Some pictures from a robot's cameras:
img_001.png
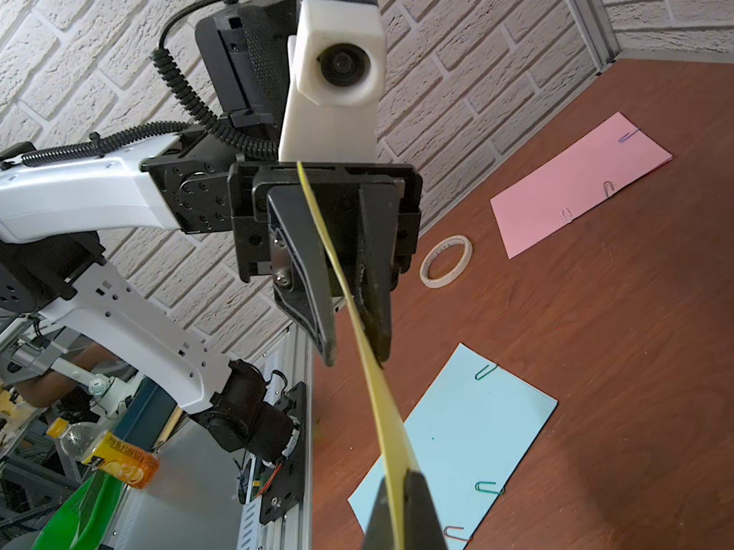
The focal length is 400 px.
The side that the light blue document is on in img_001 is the right.
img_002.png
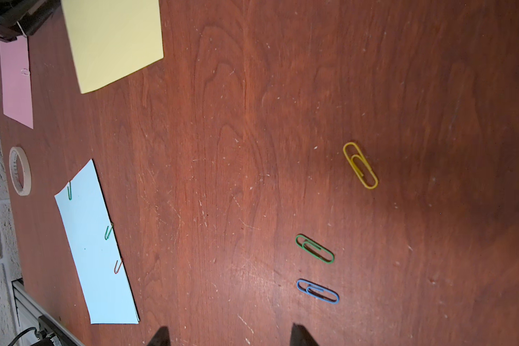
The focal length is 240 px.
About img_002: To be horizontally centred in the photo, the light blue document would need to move right.
